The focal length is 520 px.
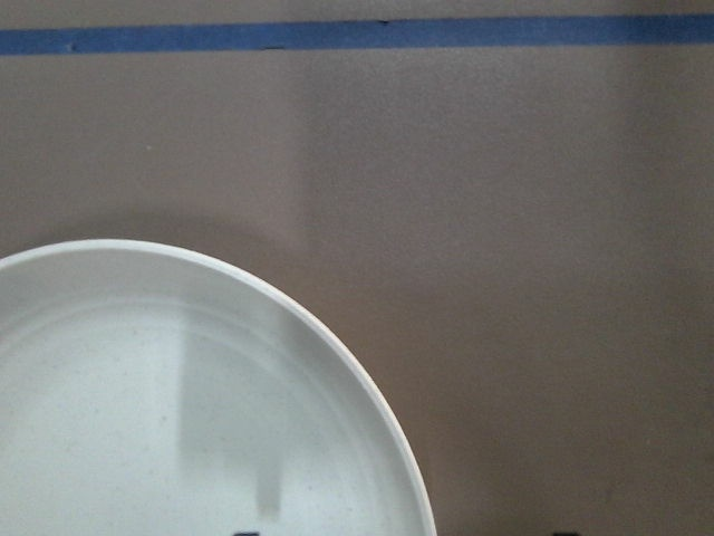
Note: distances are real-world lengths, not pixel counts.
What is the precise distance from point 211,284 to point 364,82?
8.6 cm

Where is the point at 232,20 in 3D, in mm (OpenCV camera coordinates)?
(-45, -87, 183)

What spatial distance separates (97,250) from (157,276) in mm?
19

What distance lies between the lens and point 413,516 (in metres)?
0.153

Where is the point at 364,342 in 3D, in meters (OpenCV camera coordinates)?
(0.002, 0.026, 0.175)

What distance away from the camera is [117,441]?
0.573 feet

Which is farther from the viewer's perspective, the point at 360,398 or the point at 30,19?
the point at 30,19

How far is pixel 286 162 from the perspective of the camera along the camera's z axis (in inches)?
7.06

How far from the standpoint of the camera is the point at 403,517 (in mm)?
155

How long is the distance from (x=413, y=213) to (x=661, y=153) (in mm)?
82

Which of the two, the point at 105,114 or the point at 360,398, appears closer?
the point at 360,398

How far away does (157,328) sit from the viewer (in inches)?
6.79

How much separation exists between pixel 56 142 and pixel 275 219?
0.283 feet

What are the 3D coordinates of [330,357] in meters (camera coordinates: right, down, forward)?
(-0.009, 0.028, 0.159)

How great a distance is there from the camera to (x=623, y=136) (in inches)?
6.64

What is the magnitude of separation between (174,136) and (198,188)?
0.067ft

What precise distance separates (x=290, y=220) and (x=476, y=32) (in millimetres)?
90

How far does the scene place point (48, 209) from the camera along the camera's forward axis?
18.7cm

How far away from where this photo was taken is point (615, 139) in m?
0.169

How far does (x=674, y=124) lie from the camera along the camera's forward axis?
167 mm

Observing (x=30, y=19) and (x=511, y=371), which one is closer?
(x=511, y=371)
